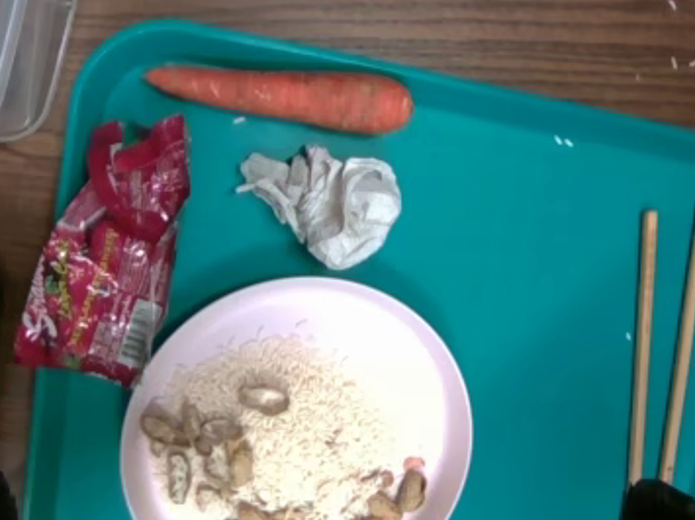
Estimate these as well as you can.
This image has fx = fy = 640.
- Going straight to the red wrapper at x=96, y=303 from the carrot at x=359, y=102, does the wrist move toward the image's right or left side?
- Left
- If this image were a map with north pointing up, which of the red wrapper at x=96, y=303 or the carrot at x=359, y=102 would lie further north?
- The carrot
- Would nudging the camera rightward bring the teal tray at x=506, y=259 closer to the middle of the view?
- Yes
- To group a napkin with the red wrapper at x=96, y=303, which side of the photo, left or right, should it be placed on?
- Left
- A hand reaching in from which edge of the photo is less likely to knock the teal tray at x=506, y=259, left or right?
- Left
